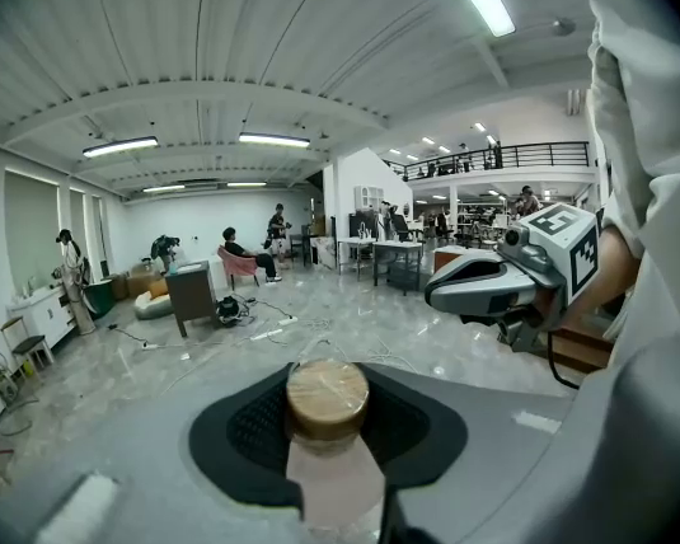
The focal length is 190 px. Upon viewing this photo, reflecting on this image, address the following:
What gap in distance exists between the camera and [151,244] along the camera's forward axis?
427.2 cm

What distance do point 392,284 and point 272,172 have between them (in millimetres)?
4585

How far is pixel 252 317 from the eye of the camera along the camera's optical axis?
7.703 ft

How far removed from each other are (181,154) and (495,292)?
4439 mm

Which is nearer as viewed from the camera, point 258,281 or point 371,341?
point 371,341

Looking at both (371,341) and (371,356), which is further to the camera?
(371,341)

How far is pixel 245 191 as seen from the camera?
5.61m

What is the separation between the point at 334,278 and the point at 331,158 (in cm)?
282.7

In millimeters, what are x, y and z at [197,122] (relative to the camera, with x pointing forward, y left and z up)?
(1987, 2083, 2290)

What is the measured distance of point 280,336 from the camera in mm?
1940

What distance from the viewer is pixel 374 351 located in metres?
1.69

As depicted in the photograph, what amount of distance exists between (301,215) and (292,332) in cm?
556.7

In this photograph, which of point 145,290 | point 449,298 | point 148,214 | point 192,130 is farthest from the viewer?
point 148,214

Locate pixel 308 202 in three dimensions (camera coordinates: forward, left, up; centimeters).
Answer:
(681.5, 114.9, 258.5)

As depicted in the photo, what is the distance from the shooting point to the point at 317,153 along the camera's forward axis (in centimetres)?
408.5

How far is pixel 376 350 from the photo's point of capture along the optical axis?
5.608 ft

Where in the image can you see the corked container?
(329, 450)

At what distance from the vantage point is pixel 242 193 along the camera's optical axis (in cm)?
556.0
